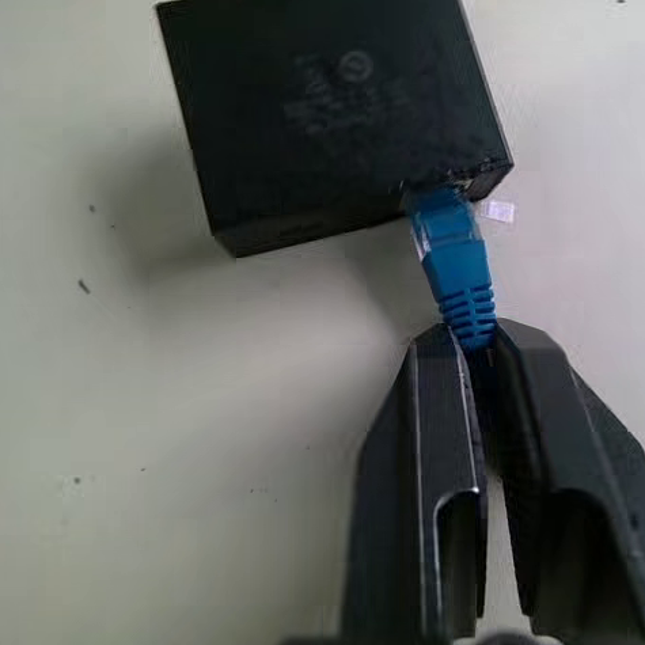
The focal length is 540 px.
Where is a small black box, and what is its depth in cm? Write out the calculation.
Pixel: (330, 114)
Edges: (186, 134), (479, 62)
Span in the image = √((479 - 186)² + (134 - 62)²) = 302 px
Real span ≈ 5.0 cm
Depth = focal length × real span / span in the image = 540 × 5.0 / 302 = 8.9 cm
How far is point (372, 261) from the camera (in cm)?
10.5
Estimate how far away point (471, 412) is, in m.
0.070
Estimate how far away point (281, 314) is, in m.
0.102
